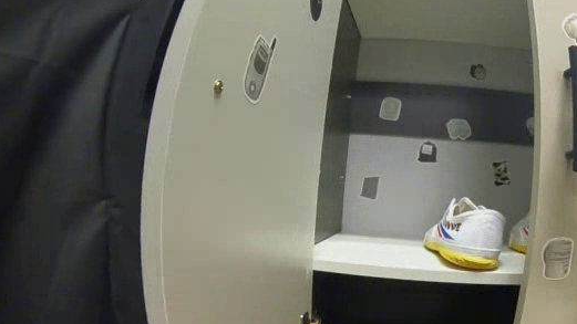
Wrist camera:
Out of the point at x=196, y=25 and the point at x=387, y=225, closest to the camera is the point at x=196, y=25.
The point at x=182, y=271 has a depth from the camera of 6.8 inches.
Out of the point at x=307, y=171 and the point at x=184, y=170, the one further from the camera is the point at x=307, y=171.
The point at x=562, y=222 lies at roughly 10.7 inches from the camera.
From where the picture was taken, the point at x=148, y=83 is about 39.1 inches away.
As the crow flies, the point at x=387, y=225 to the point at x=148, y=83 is 32.1 inches.
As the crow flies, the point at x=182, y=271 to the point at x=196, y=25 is 5.6 inches.
